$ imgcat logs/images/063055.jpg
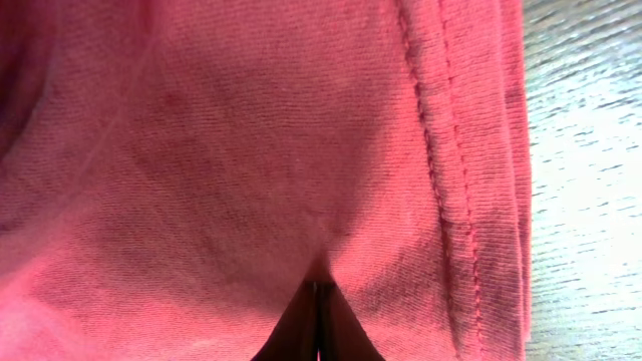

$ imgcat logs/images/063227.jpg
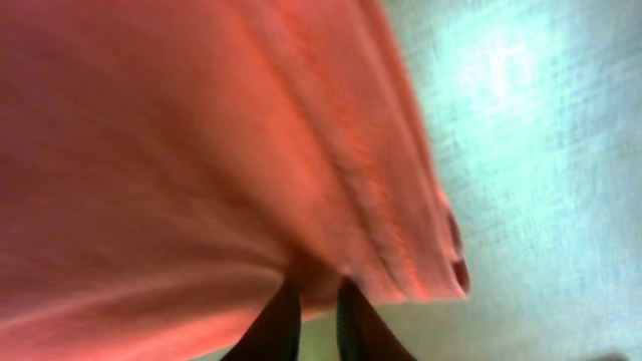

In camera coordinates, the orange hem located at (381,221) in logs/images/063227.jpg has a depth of 3.2 inches.
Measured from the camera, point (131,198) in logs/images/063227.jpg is 2.8 inches away.
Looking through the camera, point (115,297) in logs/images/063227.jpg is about 3.6 inches away.
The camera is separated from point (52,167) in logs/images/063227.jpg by 2.5 inches.
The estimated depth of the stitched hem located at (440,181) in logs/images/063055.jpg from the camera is 2.8 inches.
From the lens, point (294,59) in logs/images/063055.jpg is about 2.4 inches away.
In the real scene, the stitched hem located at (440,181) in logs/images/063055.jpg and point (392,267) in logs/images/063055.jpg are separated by 1.1 inches, point to point.
